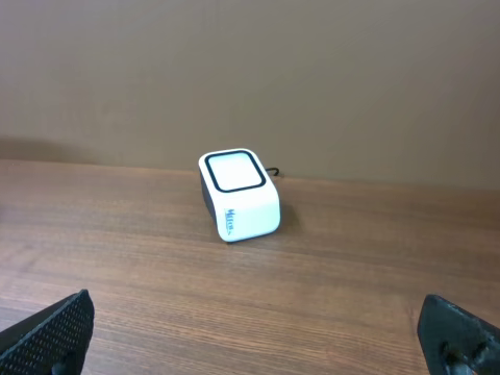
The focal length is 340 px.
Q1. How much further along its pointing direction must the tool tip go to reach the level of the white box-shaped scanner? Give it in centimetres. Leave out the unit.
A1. 33.1

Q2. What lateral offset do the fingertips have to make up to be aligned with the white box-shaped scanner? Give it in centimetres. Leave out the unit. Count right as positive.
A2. -2.3

